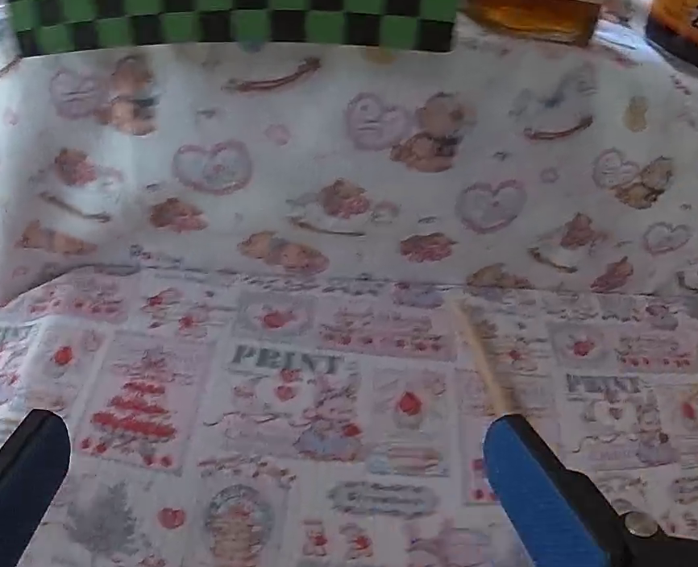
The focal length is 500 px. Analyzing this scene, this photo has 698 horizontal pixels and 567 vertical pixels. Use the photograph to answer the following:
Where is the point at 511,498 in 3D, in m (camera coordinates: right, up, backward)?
(0.037, -0.046, -0.096)

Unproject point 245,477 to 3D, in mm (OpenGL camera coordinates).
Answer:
(-41, -81, -192)

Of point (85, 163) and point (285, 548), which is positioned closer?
point (285, 548)

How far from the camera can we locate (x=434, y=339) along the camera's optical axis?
257 mm

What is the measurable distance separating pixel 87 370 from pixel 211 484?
0.088 metres

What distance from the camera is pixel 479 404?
230 mm

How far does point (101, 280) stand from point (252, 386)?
11.5cm

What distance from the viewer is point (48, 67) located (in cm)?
17.0

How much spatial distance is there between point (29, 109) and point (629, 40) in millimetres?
320

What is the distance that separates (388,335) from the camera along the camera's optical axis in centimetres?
25.6

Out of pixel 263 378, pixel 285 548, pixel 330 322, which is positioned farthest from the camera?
pixel 330 322

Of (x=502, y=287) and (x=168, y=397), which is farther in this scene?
(x=502, y=287)

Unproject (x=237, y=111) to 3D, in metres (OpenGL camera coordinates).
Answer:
(-0.045, 0.071, -0.192)

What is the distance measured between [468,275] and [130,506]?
0.685 ft

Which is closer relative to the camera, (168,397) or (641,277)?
(168,397)

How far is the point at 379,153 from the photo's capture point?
210mm

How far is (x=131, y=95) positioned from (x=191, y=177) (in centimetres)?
4.7

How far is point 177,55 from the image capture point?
175mm

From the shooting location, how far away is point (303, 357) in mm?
240

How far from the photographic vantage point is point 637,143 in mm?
214

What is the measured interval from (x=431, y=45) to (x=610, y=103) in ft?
0.330

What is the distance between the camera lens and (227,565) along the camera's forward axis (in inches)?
6.43

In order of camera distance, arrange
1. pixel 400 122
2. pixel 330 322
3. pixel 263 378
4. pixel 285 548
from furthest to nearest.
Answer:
pixel 330 322, pixel 263 378, pixel 400 122, pixel 285 548
